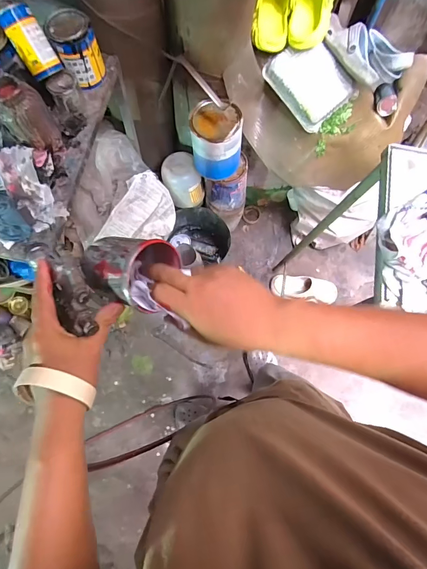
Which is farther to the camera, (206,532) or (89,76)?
(89,76)

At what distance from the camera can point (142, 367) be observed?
139.2 cm

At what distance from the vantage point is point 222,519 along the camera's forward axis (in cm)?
28.0

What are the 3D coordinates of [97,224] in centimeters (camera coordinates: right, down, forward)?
(-41.9, -21.6, 122.4)

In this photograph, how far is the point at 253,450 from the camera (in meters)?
0.34

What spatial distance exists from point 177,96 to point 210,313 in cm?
103.3

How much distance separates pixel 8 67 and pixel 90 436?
3.955 ft

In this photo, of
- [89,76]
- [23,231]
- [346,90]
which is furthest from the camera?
[346,90]

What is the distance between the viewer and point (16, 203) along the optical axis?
76.1 cm

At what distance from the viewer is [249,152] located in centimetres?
135.8

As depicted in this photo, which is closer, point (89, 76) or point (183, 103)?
point (89, 76)

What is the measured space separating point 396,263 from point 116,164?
98.9cm

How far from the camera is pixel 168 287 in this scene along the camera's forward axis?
35.9 cm

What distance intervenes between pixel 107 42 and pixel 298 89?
54.1 centimetres

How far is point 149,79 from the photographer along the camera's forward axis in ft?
3.45

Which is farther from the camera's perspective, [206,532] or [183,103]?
[183,103]

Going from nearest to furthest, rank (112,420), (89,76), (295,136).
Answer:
(89,76)
(295,136)
(112,420)

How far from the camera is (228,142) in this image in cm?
102.0

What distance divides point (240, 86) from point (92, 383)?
104.1cm

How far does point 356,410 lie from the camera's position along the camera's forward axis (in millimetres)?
1319

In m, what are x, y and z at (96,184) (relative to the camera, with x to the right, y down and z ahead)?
(-0.411, -0.353, 1.192)

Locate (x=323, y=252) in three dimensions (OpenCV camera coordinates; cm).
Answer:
(50.6, -14.9, 156.5)

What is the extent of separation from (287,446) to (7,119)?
0.79 meters
